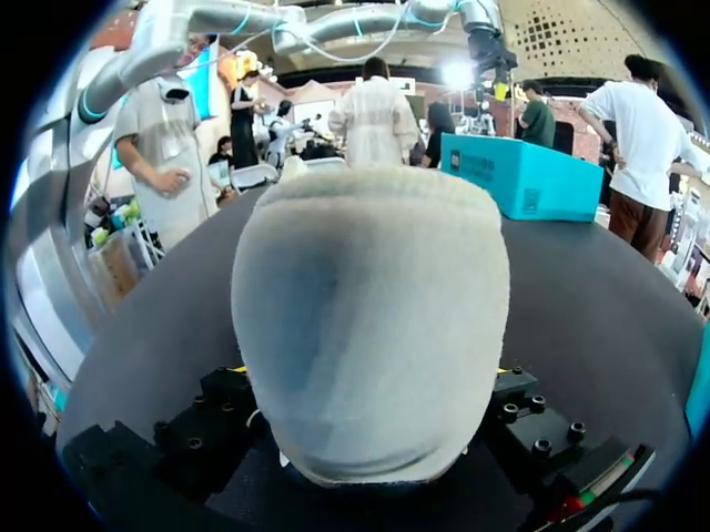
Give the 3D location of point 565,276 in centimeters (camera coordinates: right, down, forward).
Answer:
(22.6, 0.4, 20.2)

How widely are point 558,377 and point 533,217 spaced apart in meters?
0.337

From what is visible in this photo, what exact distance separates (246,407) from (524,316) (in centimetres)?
19.9

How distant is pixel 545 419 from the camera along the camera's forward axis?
4.7cm

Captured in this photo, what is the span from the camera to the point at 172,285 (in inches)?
9.07

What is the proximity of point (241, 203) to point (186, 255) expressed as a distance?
31.4 centimetres

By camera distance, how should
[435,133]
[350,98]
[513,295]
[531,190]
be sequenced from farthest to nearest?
[435,133], [350,98], [531,190], [513,295]

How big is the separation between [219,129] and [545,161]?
4087 mm

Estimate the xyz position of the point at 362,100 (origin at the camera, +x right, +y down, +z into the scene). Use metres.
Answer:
(-0.055, -1.125, 1.220)

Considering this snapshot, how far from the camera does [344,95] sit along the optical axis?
124.2 centimetres

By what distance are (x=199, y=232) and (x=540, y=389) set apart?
586mm

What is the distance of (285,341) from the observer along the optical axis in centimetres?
4.4

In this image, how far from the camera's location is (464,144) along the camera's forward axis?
461 mm

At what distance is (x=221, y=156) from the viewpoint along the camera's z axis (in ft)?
8.385

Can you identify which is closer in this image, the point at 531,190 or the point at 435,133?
the point at 531,190

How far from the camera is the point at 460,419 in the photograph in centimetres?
4.8

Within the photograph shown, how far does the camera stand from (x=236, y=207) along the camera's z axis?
20.78 inches

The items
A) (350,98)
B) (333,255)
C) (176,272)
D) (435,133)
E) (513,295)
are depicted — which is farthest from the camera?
(435,133)

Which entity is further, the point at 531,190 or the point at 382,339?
the point at 531,190

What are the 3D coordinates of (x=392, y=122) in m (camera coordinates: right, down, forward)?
(0.142, -0.991, 1.307)

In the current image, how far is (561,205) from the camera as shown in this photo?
1.093 feet

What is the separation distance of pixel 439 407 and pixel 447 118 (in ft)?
6.571

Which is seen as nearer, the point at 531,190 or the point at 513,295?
the point at 513,295
